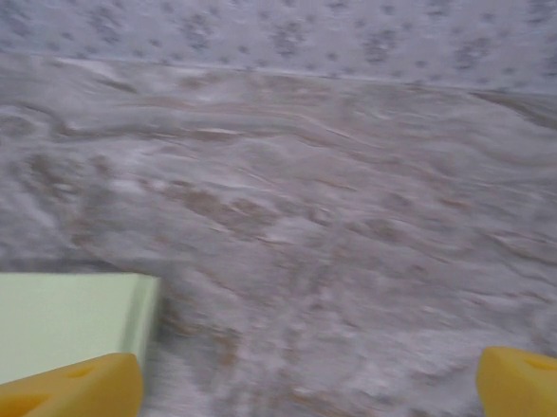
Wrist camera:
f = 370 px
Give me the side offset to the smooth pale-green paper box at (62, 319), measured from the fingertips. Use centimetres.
17.3 centimetres left
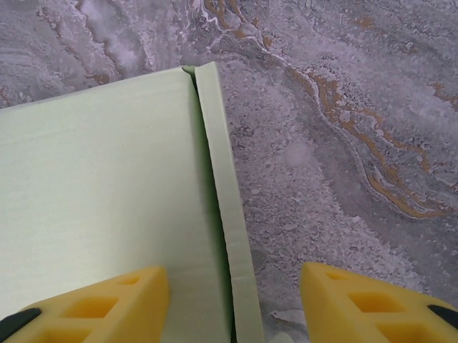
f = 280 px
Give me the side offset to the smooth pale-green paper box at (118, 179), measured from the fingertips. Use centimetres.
4.0 centimetres left
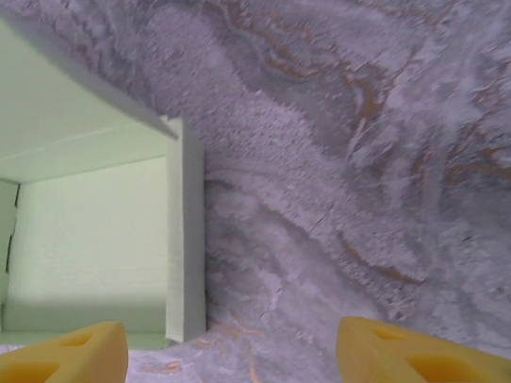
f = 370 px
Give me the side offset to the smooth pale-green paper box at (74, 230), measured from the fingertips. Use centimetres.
9.7 centimetres left
